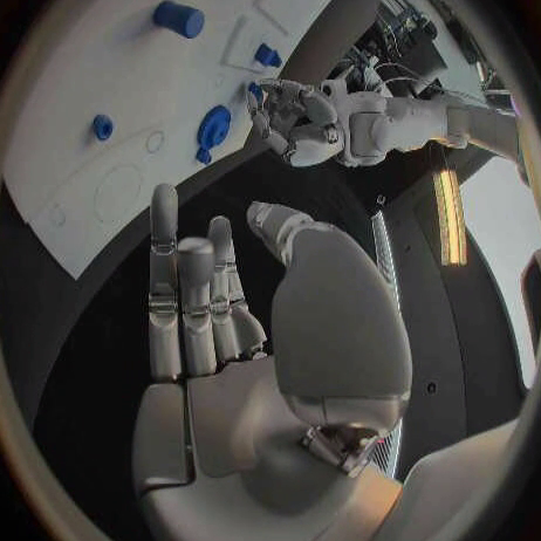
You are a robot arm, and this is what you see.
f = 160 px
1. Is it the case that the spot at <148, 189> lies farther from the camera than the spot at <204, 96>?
yep
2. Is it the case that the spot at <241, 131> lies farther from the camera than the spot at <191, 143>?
yep
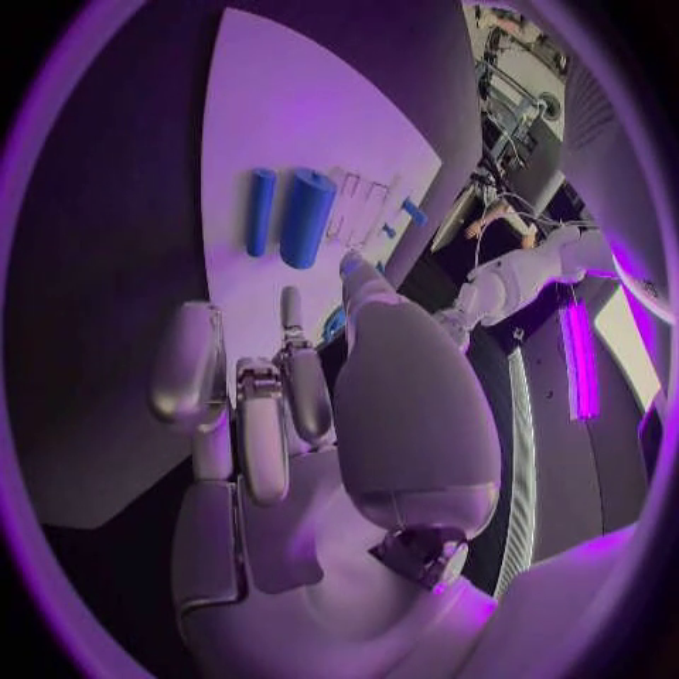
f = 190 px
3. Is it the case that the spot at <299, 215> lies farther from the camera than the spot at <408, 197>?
nope
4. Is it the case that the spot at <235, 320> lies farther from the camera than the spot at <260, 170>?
yep
